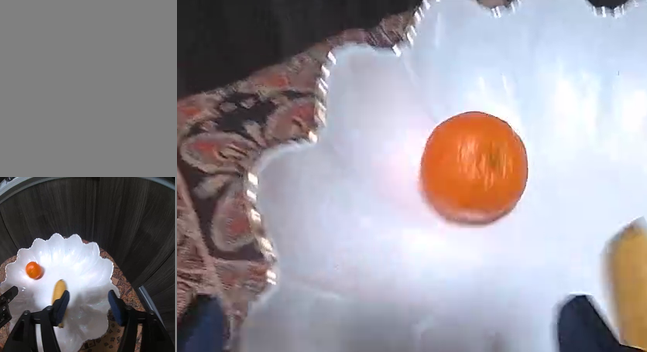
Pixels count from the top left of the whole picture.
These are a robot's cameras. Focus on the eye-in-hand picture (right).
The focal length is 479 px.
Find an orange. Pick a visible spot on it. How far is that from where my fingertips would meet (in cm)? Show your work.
Where the fingertips would meet: at (390, 294), depth ≈ 13.1 cm
Orange: at (473, 167), depth ≈ 19.1 cm
Ahead = object depth − fingertip depth = 19.1 − 13.1 = 6.0 cm
Right of the fingertips ≈ 3.4 cm
Down from the fingertips ≈ -3.6 cm
Total distance = √(ahead² + right² + down²) = √(6.0² + 3.4² + (-3.6)²) = 7.8 cm
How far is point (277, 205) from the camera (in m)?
0.17
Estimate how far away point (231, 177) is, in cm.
24.5
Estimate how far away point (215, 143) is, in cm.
25.8
